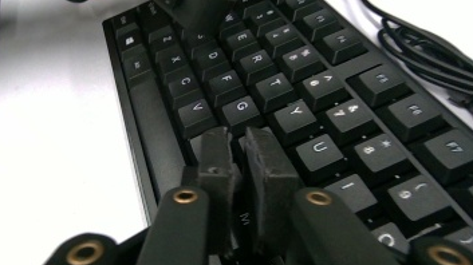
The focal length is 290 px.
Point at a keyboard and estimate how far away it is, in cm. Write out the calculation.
Pixel: (271, 89)
Edge pixels: (114, 77), (472, 131)
Apparent span = sqrt((472 - 114)^2 + (131 - 77)^2) = 362 px
Actual span ≈ 16.7 cm
Depth = focal length * actual span / apparent span = 290 * 16.7 / 362 = 13.4 cm
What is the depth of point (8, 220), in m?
0.147
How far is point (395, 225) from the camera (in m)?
0.098
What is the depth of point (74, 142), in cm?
16.6
